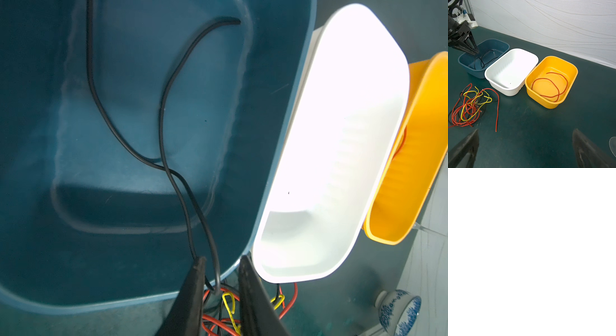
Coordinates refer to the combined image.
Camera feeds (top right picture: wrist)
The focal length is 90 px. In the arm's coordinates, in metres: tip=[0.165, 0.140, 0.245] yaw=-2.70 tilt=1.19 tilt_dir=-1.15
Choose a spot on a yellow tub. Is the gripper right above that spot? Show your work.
Yellow tub: at (539, 100)
Going straight down, the gripper lands at: (521, 157)
Error right in the picture ≈ 0.064 m
Error up in the picture ≈ 0.157 m
Picture right, in the arm's axes = (cos(yaw), sin(yaw)) = (cos(-2.70), sin(-2.70)) = (-0.904, -0.427)
Picture up, in the arm's axes = (-sin(yaw), cos(yaw)) = (0.427, -0.904)
Move = error right · picture right + error up · picture up = 0.064 · (-0.904, -0.427) + 0.157 · (0.427, -0.904) = (0.009, -0.169) m
New position = tip + move = (0.165, 0.140) + (0.009, -0.169) = (0.174, -0.029) m
Distance to move = √(0.009² + (-0.169)²) = 0.169 m
Lined up (within 0.02 m)? 0.169 ≥ 0.02, so no
